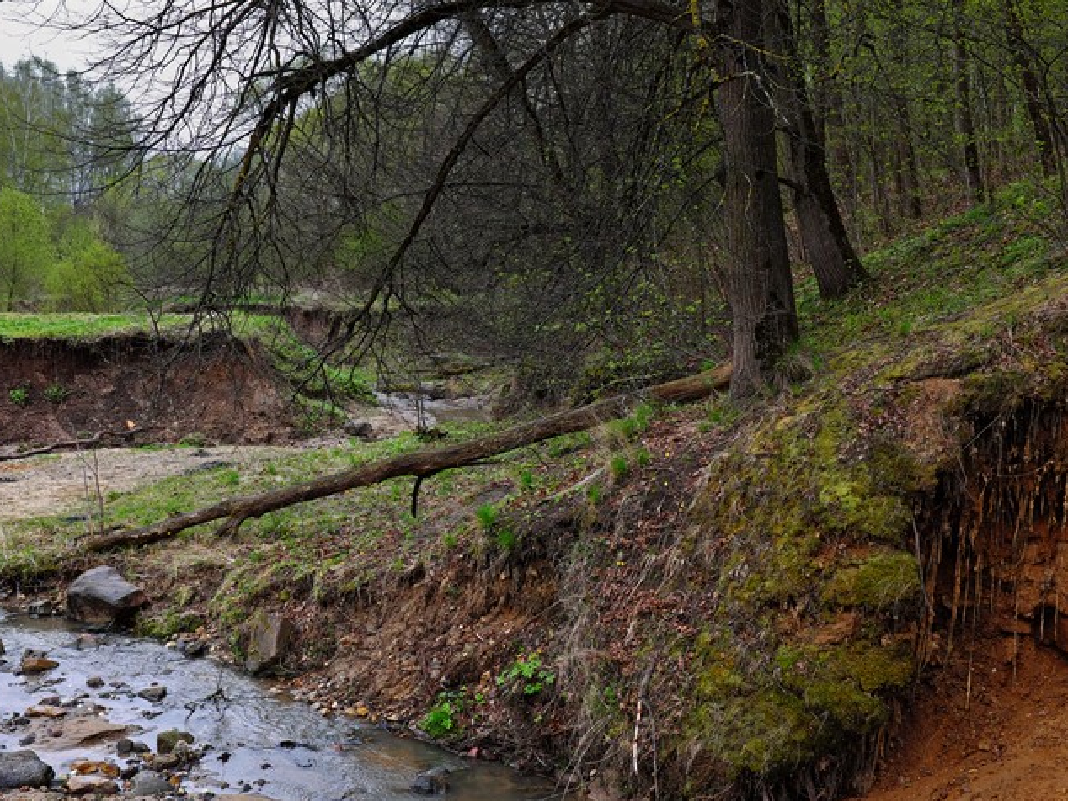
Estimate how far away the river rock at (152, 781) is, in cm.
626.6
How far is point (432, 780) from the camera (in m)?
6.297
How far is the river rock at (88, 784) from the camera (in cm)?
611.9
